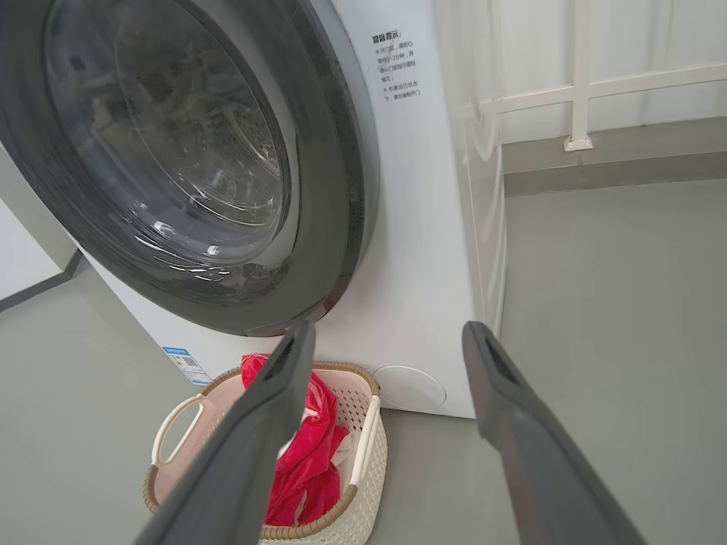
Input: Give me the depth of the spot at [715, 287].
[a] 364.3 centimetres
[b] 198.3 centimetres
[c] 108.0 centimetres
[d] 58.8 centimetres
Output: [d] 58.8 centimetres
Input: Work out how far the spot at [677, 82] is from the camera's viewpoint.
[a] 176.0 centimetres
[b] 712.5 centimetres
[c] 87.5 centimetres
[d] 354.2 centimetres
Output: [c] 87.5 centimetres
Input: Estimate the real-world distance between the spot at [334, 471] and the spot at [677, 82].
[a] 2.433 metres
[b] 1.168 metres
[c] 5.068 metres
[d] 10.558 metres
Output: [b] 1.168 metres
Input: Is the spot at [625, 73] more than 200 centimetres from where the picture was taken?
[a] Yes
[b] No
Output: [b] No
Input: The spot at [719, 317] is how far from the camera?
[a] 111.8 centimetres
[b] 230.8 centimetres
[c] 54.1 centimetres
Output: [c] 54.1 centimetres
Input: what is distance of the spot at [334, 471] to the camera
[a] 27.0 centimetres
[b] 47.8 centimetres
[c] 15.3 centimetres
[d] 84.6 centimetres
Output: [b] 47.8 centimetres
